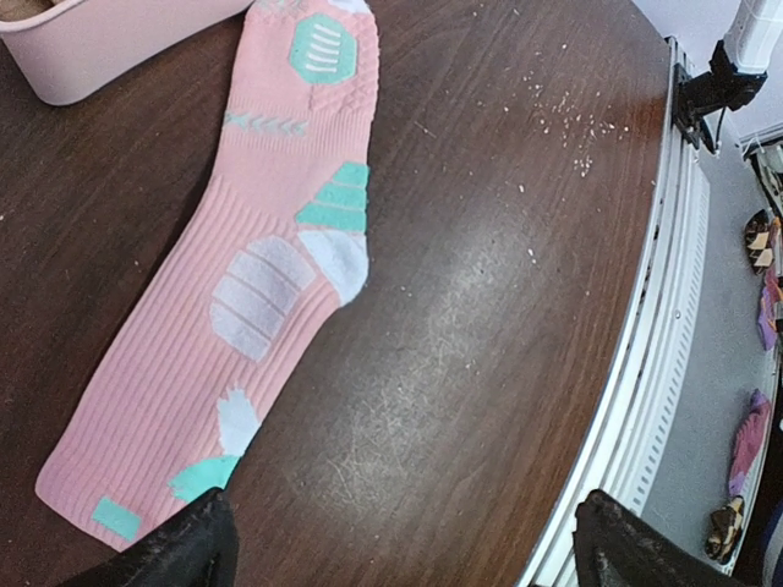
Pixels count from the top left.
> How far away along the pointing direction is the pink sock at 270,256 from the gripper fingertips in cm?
About 12.8 centimeters.
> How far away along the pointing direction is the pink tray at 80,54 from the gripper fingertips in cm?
About 12.2 centimeters.
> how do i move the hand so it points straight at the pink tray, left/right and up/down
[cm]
17.4 centimeters left, 14.9 centimeters up.
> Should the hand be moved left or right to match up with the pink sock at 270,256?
Left.
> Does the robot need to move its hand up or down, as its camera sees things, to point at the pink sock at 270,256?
Up.
